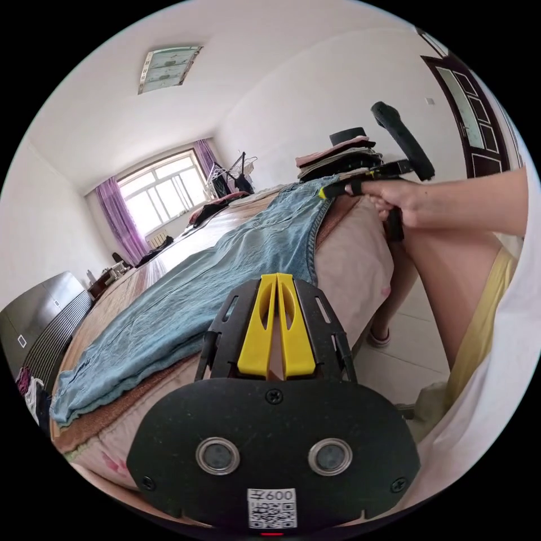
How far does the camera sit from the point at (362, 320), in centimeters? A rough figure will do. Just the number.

35

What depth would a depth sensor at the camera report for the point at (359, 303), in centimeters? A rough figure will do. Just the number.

35

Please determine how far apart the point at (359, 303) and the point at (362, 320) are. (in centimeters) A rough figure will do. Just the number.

5

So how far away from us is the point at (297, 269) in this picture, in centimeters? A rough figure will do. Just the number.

33

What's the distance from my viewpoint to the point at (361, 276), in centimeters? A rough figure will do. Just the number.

37

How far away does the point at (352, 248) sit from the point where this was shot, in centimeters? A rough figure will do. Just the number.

39

